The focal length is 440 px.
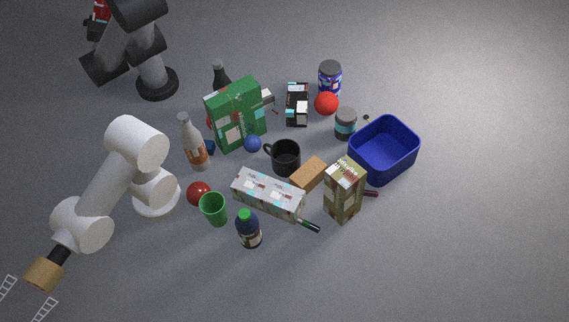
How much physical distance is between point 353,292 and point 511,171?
1.941 ft

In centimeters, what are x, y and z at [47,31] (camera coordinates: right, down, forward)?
(-93.5, -51.2, 175.0)

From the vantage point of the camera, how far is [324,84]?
1.411 metres

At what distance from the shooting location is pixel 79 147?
1418 mm

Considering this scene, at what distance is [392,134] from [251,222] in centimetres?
54.2

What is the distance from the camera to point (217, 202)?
4.001 feet

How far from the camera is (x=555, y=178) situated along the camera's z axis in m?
1.261

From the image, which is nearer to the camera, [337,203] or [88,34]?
[337,203]

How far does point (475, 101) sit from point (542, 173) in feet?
0.999

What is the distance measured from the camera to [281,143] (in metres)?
1.308

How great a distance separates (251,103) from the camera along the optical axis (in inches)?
49.79

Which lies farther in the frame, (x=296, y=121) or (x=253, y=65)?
(x=253, y=65)

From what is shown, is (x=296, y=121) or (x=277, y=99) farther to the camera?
(x=277, y=99)

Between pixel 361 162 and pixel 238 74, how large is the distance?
22.82 inches

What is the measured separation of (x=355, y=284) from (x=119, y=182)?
0.641m

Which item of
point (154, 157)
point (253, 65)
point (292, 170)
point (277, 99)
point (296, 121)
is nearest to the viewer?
point (154, 157)

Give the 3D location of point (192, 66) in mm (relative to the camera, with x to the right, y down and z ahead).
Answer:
(-329, -341, 1596)

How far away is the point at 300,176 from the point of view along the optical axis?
1.243 m

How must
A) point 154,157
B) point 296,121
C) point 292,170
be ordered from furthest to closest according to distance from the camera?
point 296,121, point 292,170, point 154,157

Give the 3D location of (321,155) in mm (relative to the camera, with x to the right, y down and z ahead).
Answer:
(111, -15, 1348)

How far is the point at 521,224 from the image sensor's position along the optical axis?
1.190 metres

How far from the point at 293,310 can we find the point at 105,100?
0.964 metres

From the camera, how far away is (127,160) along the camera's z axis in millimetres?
1062
